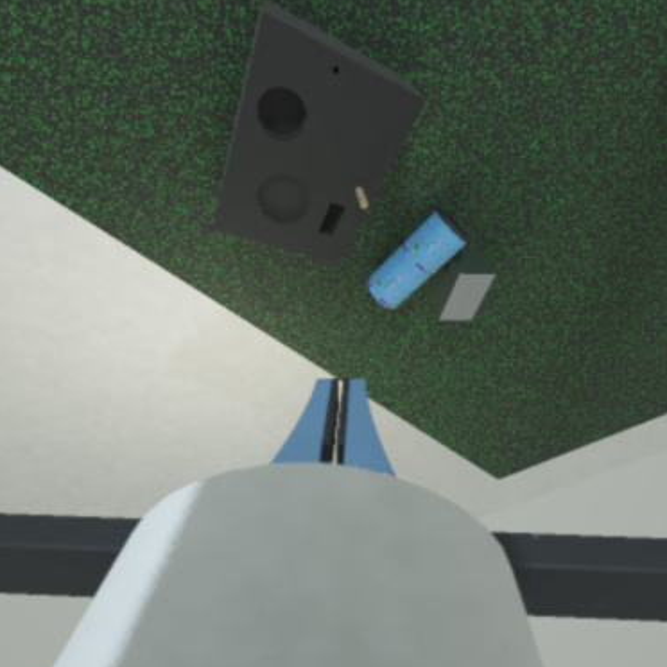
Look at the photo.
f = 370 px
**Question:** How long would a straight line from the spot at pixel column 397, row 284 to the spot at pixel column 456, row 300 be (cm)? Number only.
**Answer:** 8.8

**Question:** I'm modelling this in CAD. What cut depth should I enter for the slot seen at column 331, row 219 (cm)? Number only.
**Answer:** 1.6

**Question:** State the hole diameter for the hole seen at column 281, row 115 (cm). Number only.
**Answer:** 3.8

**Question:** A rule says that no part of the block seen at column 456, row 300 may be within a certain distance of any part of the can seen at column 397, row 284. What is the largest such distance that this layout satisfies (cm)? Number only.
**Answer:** 1.1

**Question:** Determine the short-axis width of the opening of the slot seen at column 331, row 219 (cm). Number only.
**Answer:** 1.5

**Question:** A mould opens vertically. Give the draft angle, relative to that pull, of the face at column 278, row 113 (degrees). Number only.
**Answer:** 90

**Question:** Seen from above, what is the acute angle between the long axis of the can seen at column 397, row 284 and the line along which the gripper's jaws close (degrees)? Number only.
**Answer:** 50

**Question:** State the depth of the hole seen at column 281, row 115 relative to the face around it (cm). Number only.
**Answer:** 1.4

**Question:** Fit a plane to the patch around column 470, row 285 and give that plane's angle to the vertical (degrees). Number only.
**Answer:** 90

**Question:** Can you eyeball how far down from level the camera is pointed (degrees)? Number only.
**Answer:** 42

